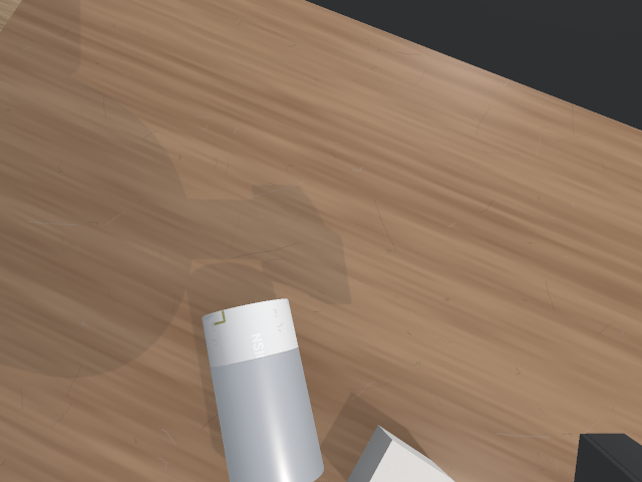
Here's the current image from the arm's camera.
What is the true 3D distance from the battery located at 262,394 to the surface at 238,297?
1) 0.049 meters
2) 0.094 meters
1

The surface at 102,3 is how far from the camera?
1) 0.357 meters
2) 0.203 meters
2

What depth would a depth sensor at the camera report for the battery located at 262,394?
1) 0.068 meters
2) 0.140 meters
2

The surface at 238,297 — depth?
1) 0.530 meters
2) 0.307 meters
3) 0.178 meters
3

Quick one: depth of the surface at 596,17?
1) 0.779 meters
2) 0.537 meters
2

